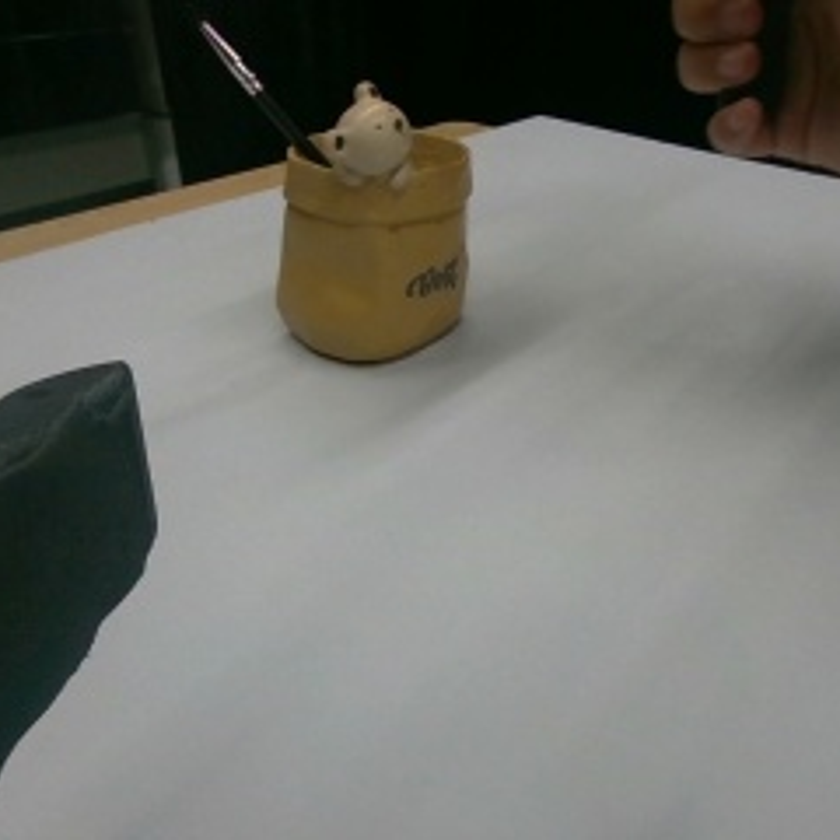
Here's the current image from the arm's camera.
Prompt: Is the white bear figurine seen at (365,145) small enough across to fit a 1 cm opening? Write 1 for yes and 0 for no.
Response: 0

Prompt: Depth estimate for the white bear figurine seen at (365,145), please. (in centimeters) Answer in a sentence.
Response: Measured from the camera, the white bear figurine seen at (365,145) is 26.5 cm away.

